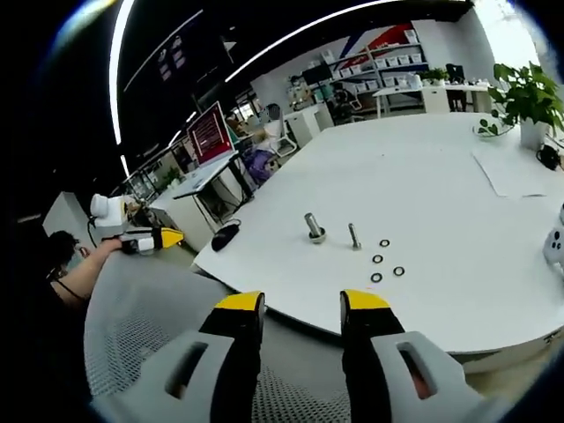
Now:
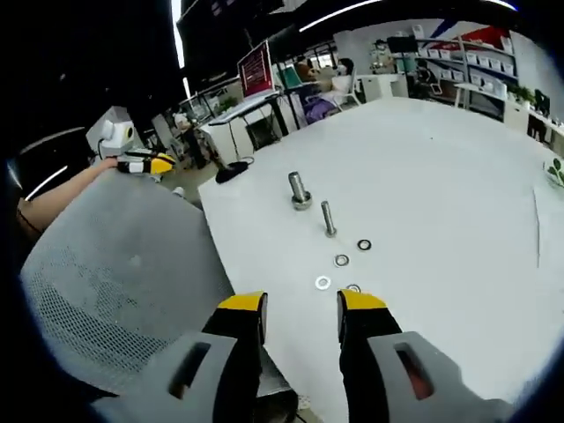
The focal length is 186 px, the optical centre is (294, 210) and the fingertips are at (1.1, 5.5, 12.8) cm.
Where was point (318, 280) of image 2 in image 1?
[370, 277]
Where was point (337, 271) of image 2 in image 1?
[378, 267]
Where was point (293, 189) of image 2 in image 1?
[311, 228]
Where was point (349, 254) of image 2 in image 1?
[380, 253]
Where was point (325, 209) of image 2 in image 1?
[352, 230]
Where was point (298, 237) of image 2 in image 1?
[329, 263]
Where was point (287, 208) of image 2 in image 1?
[305, 246]
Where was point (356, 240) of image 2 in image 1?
[378, 242]
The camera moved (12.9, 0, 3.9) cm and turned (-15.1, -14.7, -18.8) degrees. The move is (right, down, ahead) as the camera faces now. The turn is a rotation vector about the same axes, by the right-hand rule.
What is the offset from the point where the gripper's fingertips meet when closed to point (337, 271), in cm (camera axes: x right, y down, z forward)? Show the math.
Same point in image 1: (378, 267)
Lens distortion: too large to triangulate
Estimated depth ~ 22.2 cm
Right of the camera ~ 5.4 cm
Down from the camera ~ 7.8 cm
Offset = (right, down, depth) - fingertips = (5.4, 7.8, 22.2) - (1.1, 5.5, 12.8) = (4.3, 2.3, 9.4) cm
Would closing now pinch that exact spot? no
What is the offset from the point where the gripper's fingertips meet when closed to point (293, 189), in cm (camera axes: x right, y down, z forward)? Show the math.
Same point in image 1: (311, 228)
Lens distortion: small
Corrected for the turn = (311, 228) rotated by (15.1, 14.7, 18.8) degrees = (362, 192)
Disparity in x = 362 - 293 = 69 px
Pixels from centre = 362 - 294 = 68 px
Depth = (focal length * move right - pixels from centre * move ahead) / disparity = (186 * 12.9 - 68 * 3.9) / 69 = (2399.4 - 265.2) / 69 = 2134.2 / 69 = 30.9 cm
Right of the camera = (x - centre x) * depth / focal length = (293 - 294) * 30.9 / 186 = -0.2 cm
Down from the camera = (y - centre y) * depth / focal length = (189 - 210) * 30.9 / 186 = -3.5 cm
Offset = (right, down, depth) - fingertips = (-0.2, -3.5, 30.9) - (1.1, 5.5, 12.8) = (-1.3, -9.0, 18.1) cm
Would closing now pinch that exact spot? no
